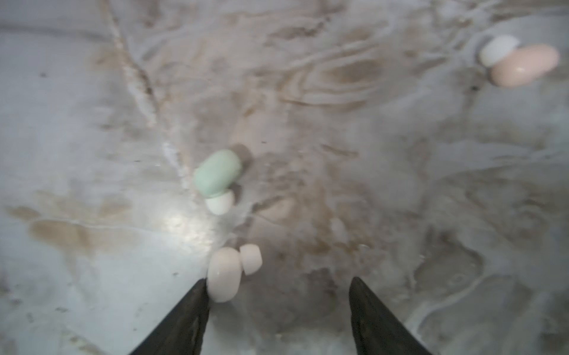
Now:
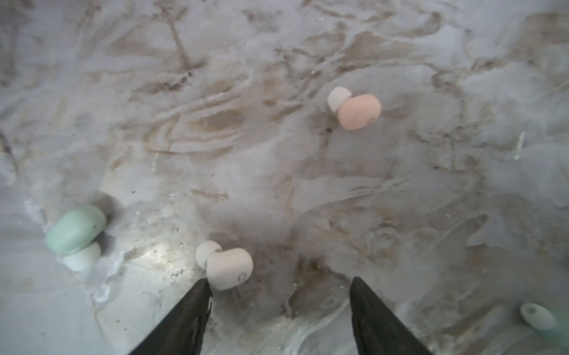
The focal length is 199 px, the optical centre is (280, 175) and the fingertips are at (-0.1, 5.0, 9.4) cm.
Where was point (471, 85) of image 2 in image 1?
out of view
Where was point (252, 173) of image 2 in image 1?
[385, 131]
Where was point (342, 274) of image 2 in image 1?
[474, 251]
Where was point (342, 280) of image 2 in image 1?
[474, 258]
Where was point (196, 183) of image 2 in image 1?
[326, 138]
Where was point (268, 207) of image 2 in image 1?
[399, 170]
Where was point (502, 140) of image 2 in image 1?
out of view
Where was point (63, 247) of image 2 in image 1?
[209, 188]
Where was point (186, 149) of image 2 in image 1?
[318, 101]
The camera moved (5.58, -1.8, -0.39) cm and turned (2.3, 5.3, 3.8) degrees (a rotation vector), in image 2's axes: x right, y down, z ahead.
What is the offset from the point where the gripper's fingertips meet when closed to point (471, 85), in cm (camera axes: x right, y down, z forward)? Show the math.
Same point in image 1: out of view, so can't triangulate
Estimated depth ~ 12.2 cm
Right of the camera ~ 11.7 cm
Down from the camera ~ -5.2 cm
From the fingertips = (right, down, depth) - fingertips = (11.7, -5.2, 12.2) - (-0.1, 5.0, 9.4) = (11.8, -10.2, 2.8) cm
Between the fingers? no
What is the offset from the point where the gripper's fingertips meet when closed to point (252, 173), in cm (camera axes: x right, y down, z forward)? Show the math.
Same point in image 1: (385, 131)
Lens distortion: small
Corrected for the turn = (385, 131) rotated by (-2.3, -5.3, -3.8) degrees = (359, 135)
Shift in x = 359 - 252 = 107 px
Pixels from centre = 359 - 280 = 79 px
Depth = (focal length * move right - pixels from centre * move ahead) / shift = (199 * 5.58 - 79 * (-0.39)) / 107 = (1110.42 - (-30.81)) / 107 = 1141.23 / 107 = 10.7 cm
Right of the camera = (x - centre x) * depth / focal length = (252 - 280) * 10.7 / 199 = -1.5 cm
Down from the camera = (y - centre y) * depth / focal length = (173 - 175) * 10.7 / 199 = -0.1 cm
From the fingertips = (right, down, depth) - fingertips = (-1.5, -0.1, 10.7) - (-0.1, 5.0, 9.4) = (-1.4, -5.1, 1.3) cm
Between the fingers? no
